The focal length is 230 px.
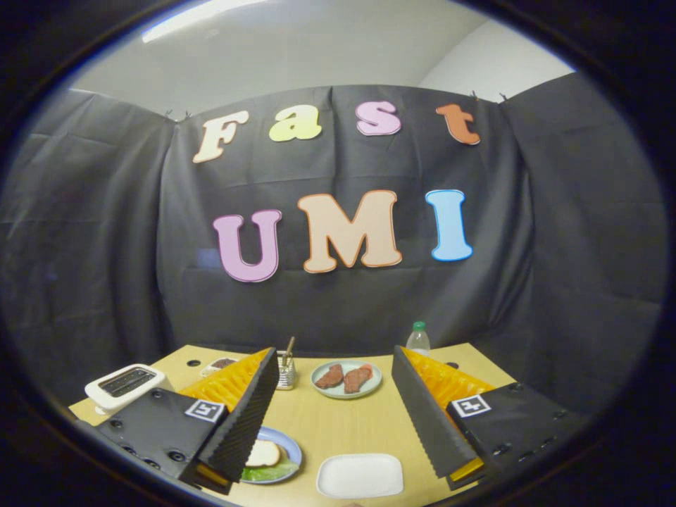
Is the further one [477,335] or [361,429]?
[477,335]

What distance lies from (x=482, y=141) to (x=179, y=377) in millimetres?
1646

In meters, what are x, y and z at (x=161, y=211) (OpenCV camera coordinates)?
(-0.859, -0.246, 0.869)

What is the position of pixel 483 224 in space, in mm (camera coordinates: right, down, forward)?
(597, -144, 811)

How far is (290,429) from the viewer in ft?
1.166

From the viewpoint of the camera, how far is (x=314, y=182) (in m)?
0.846

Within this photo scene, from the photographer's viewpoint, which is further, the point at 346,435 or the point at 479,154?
the point at 479,154

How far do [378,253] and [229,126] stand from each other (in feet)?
3.226

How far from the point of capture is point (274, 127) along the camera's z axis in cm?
86.4

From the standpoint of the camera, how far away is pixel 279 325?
2.757ft

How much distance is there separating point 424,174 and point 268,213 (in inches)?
25.04

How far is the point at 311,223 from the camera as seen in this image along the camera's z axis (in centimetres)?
83.6

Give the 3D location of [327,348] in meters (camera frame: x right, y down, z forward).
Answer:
(-0.043, 0.421, 0.828)

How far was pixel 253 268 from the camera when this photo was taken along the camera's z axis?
2.797 feet

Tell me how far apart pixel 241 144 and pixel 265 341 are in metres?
0.986

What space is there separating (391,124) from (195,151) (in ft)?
3.074

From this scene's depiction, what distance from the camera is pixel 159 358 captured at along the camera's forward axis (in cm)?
72.4

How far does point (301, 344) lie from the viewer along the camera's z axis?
833 mm

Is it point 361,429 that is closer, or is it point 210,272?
point 361,429

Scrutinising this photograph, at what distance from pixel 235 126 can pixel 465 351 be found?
147.4cm

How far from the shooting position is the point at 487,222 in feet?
2.644
